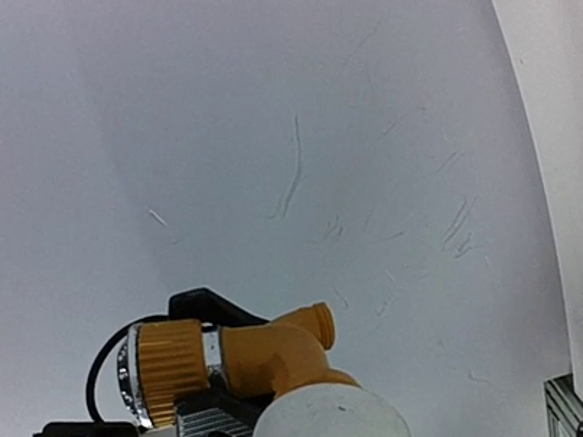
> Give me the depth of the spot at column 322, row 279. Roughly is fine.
24 in
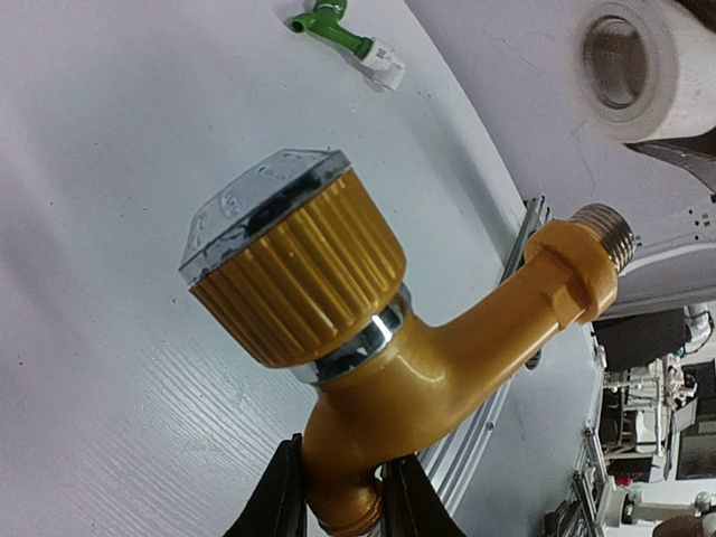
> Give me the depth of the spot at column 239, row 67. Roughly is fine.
12 in
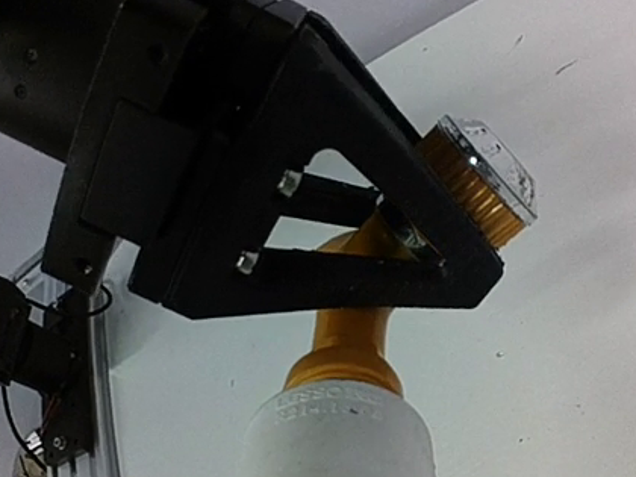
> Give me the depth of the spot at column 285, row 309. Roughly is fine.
5 in
